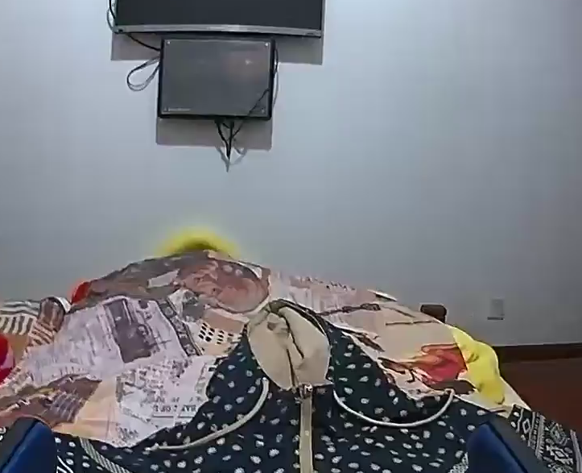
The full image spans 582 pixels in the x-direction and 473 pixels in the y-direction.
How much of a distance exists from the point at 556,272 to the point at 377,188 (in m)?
0.990

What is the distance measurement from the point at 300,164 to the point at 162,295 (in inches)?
38.85

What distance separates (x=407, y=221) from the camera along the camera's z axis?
6.362 ft

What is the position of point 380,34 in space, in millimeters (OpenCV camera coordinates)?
(348, -780, 1773)

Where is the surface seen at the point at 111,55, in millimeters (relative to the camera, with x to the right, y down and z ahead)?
(-656, -690, 1675)

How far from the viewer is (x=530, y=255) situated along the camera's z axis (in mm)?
2043

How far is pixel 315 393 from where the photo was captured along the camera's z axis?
615mm

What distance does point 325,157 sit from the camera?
1849 millimetres

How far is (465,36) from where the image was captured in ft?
5.934

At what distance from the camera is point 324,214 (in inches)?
74.56

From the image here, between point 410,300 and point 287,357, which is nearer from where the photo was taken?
point 287,357

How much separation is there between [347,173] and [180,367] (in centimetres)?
128.5

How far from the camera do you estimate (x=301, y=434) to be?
58.9 cm

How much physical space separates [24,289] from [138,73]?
0.973 metres

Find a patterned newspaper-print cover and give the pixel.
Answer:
(132, 359)

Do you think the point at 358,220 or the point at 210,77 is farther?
the point at 358,220

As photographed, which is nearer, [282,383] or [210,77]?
[282,383]

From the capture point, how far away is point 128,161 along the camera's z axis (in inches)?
69.46
